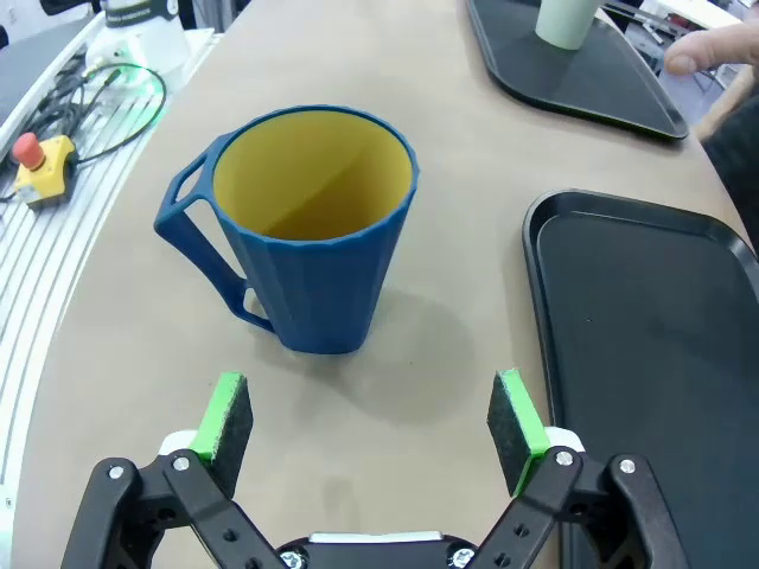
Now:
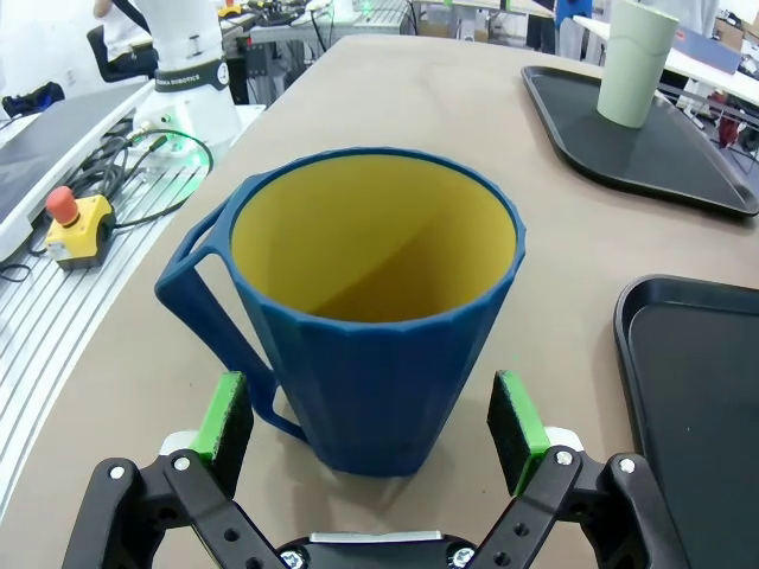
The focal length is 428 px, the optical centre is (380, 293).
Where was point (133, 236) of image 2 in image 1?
[96, 169]
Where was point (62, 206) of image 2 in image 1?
[28, 153]
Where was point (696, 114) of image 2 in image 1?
[656, 29]
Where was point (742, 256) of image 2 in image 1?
[663, 176]
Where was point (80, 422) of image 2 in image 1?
[83, 343]
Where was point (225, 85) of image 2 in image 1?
[175, 15]
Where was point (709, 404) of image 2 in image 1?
[611, 303]
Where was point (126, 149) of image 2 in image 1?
[82, 87]
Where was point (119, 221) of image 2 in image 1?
[81, 156]
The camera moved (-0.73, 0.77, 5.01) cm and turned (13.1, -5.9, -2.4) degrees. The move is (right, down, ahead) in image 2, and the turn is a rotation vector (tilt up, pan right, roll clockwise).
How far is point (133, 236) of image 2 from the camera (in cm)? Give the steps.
In image 1: (96, 169)
Lens distortion: too large to triangulate
Depth ≈ 51.0 cm
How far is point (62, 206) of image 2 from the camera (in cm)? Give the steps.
In image 1: (28, 153)
Lens distortion: too large to triangulate
Depth ≈ 40.4 cm
